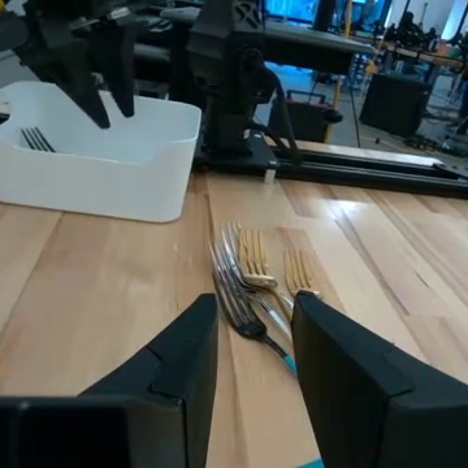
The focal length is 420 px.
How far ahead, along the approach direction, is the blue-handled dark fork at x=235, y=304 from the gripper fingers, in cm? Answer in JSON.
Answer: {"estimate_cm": 16.7}
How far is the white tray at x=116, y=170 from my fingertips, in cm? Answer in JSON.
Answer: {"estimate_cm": 27.9}
